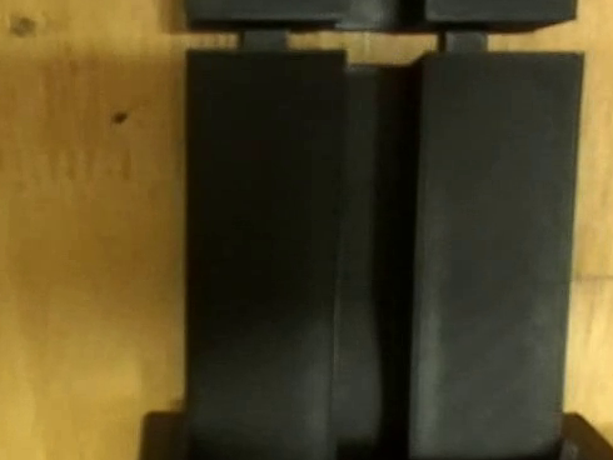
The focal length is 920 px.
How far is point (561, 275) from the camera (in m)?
0.153
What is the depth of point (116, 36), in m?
0.161
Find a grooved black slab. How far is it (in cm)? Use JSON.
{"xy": [499, 121], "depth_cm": 14.9}
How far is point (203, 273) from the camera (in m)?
0.149
